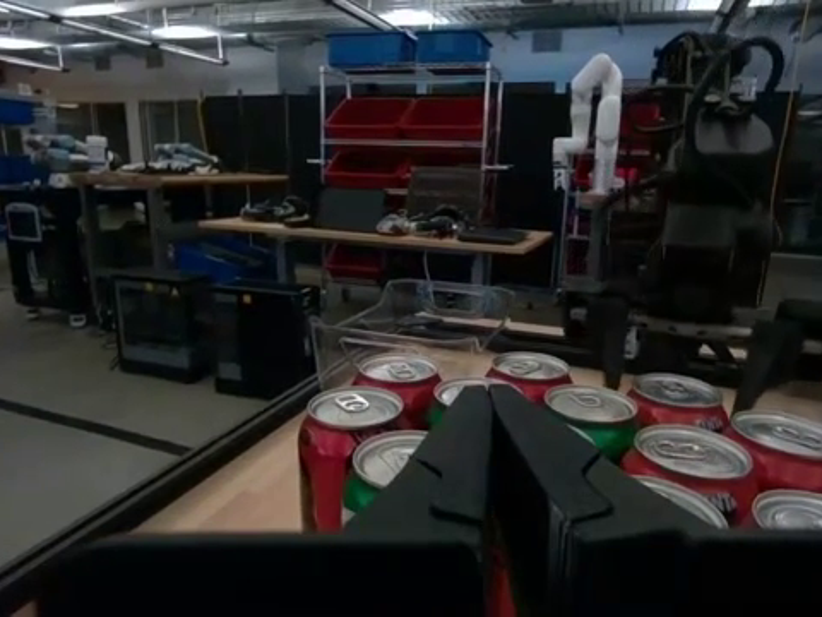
fingertips to the red cola can seen at column 403, row 374, forward component along the tool axis only? I need it in mm.
About 239 millimetres

The green can seen at column 596, row 410 — left of the gripper or not?
No

sideways offset the red cola can seen at column 403, row 374 vs gripper
I need it in mm.
Left 30 millimetres

